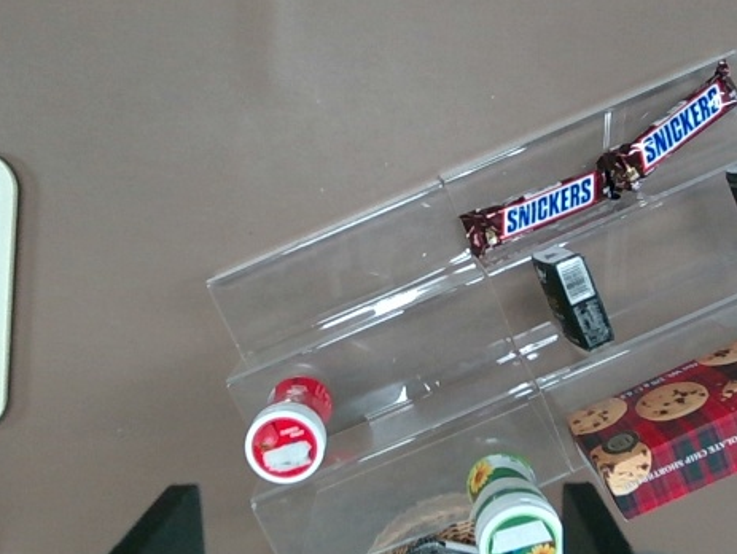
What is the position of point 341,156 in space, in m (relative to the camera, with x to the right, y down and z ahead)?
(-0.024, -0.108, 0.571)

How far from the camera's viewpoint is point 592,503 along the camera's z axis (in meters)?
0.123

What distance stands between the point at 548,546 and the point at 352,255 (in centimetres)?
31.5

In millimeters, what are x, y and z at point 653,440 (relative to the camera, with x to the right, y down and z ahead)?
(169, 97, 362)

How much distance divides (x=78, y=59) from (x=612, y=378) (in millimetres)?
518

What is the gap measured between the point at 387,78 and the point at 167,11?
0.639 feet

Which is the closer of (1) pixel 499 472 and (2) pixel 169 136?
(1) pixel 499 472

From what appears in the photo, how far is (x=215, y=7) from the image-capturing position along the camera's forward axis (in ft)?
1.840

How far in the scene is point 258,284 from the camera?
58.4cm

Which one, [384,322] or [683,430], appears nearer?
[683,430]

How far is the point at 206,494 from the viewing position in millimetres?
615

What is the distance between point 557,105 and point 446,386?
27.8 centimetres

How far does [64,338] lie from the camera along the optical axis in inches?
23.75

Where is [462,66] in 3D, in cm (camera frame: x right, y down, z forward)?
(8.4, -18.9, 55.7)

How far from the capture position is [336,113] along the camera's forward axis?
0.567 meters

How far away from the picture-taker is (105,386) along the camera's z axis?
23.90 inches

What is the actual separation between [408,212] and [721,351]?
28.0cm

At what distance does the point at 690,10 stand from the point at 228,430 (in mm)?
571

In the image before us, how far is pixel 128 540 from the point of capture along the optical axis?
0.402 ft

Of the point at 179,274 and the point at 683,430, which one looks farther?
the point at 179,274

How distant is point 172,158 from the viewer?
577mm
